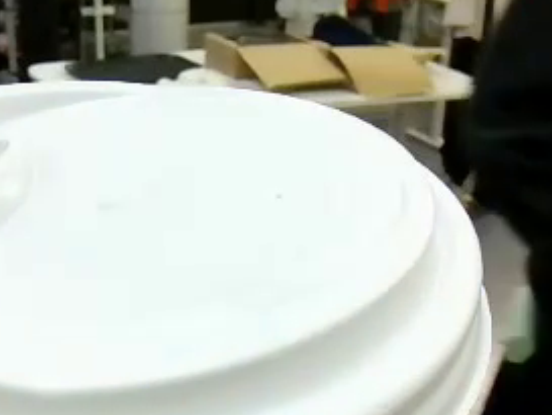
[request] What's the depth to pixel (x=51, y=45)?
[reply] approximately 4.10 meters
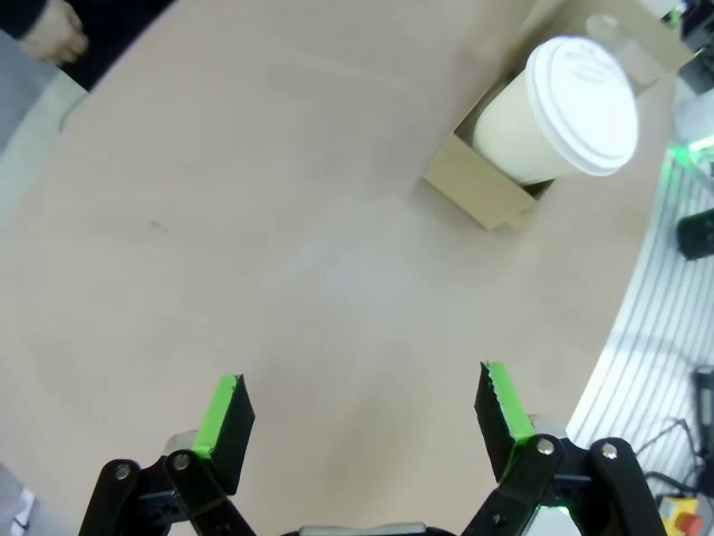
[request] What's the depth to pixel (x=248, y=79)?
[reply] approximately 0.37 meters
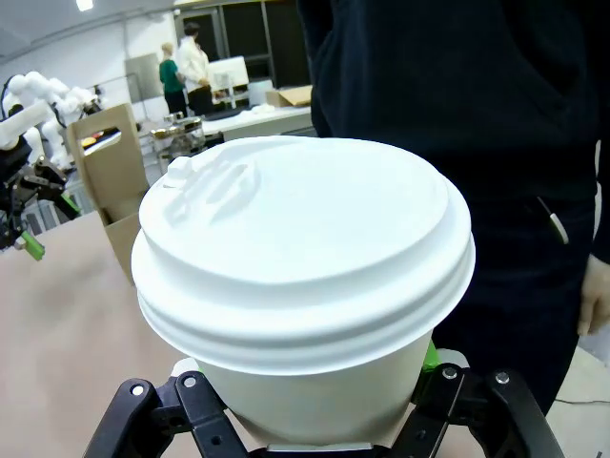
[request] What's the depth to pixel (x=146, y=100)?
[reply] approximately 5.11 meters
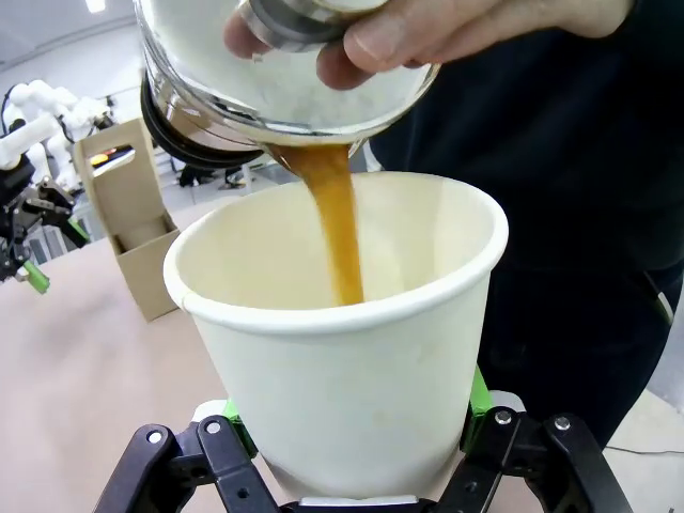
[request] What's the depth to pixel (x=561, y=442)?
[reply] approximately 0.08 meters
